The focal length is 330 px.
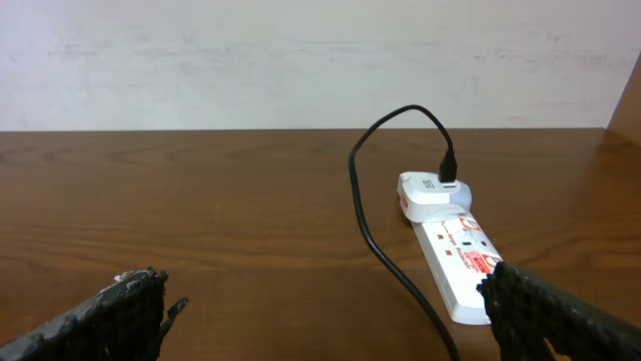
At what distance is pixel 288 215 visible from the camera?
39.5cm

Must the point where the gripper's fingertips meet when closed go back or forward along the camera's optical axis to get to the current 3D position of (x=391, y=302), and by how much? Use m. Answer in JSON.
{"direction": "forward", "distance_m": 0.193}

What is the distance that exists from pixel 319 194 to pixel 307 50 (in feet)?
0.869

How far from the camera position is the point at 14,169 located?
49.2cm

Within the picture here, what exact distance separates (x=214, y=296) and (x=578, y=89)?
0.696 m

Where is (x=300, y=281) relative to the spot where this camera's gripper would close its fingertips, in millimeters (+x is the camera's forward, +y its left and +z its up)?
(213, 15, -62)

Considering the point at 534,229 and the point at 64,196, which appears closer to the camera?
the point at 534,229

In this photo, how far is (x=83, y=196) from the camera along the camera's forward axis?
0.433m

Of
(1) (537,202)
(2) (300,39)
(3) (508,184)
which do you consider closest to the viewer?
(1) (537,202)

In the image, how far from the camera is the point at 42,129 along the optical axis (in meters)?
0.614

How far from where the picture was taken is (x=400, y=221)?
1.261ft

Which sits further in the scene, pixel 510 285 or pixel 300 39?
pixel 300 39

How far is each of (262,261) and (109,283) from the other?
0.145 meters

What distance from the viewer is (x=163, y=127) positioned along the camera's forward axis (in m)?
0.615

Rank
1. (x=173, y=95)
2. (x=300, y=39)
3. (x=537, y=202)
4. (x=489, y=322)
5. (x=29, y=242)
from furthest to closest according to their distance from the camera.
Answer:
1. (x=173, y=95)
2. (x=300, y=39)
3. (x=537, y=202)
4. (x=29, y=242)
5. (x=489, y=322)

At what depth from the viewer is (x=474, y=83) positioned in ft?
1.913

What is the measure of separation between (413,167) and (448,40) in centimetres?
23.6

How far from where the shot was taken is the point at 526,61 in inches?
22.19

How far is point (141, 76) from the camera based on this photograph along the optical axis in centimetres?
56.4

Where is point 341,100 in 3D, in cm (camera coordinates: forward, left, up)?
(59.7, -4.3, 14.3)

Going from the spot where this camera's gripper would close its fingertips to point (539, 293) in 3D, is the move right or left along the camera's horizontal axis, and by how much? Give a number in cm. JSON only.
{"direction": "right", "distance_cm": 5.1}

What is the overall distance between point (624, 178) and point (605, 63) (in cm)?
23.2

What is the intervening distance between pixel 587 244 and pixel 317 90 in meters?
0.441

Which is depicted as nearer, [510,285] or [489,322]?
[510,285]

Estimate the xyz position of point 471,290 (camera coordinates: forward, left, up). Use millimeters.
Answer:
(269, -128, -93)

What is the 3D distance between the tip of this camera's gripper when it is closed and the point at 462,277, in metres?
0.229

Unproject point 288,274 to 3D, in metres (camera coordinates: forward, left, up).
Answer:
(0.317, 0.028, -0.093)
